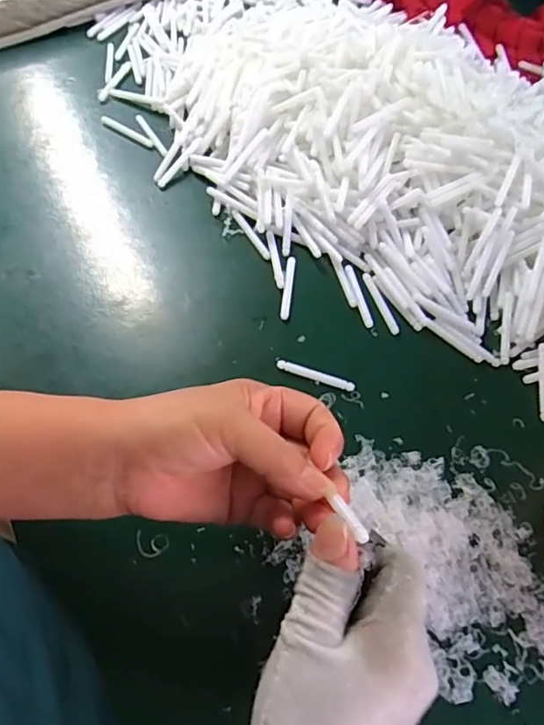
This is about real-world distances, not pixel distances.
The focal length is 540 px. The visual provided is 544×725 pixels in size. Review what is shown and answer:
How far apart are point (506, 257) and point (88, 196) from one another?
357 millimetres

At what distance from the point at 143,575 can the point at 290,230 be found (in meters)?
0.29

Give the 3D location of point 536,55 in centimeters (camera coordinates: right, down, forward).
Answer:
(27.5, -31.9, 58.4)

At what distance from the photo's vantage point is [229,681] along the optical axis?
309mm

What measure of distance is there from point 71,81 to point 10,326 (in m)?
0.28

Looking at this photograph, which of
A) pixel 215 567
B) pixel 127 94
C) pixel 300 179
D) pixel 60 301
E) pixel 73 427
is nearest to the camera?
pixel 73 427

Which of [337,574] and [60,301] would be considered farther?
[60,301]

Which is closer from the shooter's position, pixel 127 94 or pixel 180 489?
pixel 180 489

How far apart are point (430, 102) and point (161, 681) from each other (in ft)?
1.57

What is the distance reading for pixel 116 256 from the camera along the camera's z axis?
44.5 centimetres

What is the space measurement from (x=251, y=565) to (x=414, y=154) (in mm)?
357

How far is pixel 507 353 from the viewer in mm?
424

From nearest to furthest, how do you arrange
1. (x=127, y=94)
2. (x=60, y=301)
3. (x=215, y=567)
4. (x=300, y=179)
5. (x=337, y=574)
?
(x=337, y=574) → (x=215, y=567) → (x=60, y=301) → (x=300, y=179) → (x=127, y=94)

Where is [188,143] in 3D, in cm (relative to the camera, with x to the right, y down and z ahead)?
(-7.6, -19.7, 49.4)

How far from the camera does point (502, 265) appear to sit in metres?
0.45

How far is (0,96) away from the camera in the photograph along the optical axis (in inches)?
20.88

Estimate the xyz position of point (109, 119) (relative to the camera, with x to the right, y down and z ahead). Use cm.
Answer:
(-15.4, -23.0, 52.0)

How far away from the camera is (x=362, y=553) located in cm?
24.2

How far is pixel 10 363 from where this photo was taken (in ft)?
1.29

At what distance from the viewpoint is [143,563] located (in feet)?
1.11

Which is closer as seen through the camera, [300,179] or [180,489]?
[180,489]

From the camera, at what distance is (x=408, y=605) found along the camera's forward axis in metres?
0.23

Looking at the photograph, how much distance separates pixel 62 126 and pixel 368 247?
306mm
